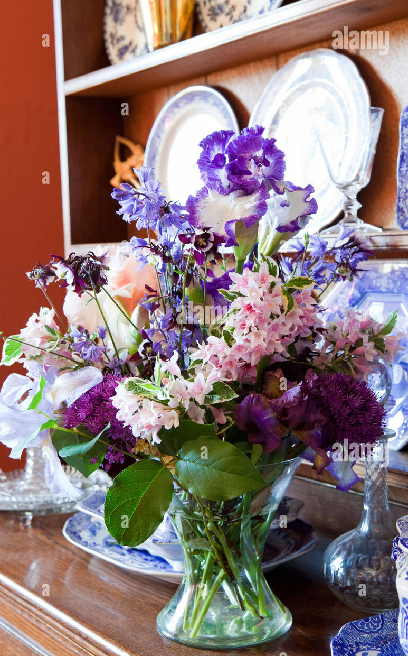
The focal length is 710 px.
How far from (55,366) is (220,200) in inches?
9.7

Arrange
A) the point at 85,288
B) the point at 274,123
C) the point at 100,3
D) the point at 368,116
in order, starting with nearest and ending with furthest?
1. the point at 85,288
2. the point at 368,116
3. the point at 274,123
4. the point at 100,3

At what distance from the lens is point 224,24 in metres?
1.33

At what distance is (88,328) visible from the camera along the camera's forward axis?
0.75 meters

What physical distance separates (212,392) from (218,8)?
97cm

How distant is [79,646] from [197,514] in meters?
0.22

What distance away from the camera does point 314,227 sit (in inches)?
47.9

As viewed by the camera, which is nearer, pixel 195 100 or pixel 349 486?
pixel 349 486

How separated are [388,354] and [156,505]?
12.8 inches

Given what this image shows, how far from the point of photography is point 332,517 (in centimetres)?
110

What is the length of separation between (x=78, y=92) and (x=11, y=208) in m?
0.59

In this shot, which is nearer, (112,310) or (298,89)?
(112,310)

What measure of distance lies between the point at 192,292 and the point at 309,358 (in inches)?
5.2

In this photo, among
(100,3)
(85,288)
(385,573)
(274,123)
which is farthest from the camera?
(100,3)

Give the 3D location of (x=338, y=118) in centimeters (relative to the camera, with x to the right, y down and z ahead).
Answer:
(22, -35, 118)

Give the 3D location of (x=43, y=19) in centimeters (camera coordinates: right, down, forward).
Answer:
(-46, -87, 204)

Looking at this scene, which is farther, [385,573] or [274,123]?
[274,123]

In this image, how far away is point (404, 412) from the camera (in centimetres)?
106

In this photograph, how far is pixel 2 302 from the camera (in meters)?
1.99

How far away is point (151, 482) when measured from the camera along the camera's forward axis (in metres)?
0.64

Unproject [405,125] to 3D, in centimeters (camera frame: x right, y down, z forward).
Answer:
(30, -30, 106)

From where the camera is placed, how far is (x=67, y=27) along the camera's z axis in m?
1.48

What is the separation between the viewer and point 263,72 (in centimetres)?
132
